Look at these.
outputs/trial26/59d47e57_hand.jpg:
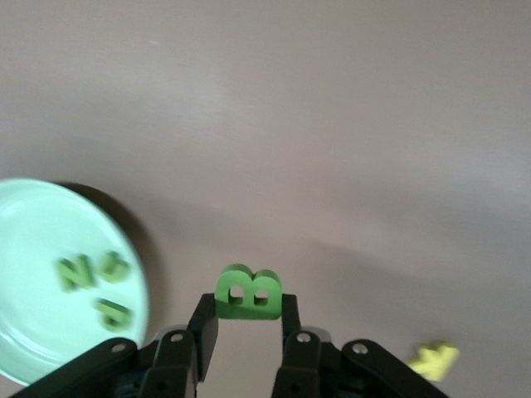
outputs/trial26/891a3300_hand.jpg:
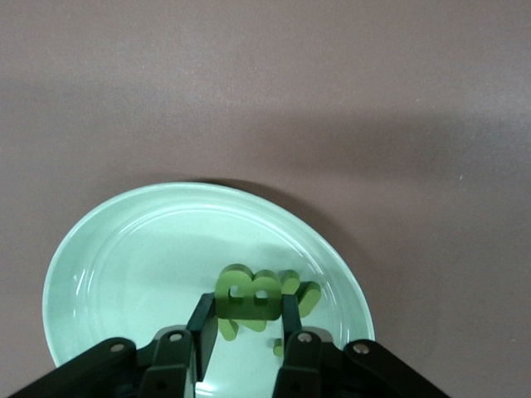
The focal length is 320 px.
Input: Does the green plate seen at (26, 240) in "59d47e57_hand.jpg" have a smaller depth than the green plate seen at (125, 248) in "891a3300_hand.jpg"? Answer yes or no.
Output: No.
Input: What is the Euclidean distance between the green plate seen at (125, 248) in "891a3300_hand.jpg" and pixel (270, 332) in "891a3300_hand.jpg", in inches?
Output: 4.2in.
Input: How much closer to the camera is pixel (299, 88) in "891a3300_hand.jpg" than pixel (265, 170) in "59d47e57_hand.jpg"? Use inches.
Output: 3.6in.
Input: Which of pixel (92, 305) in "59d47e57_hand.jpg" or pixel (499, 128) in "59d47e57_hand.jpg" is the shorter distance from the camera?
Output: Pixel (499, 128) in "59d47e57_hand.jpg".
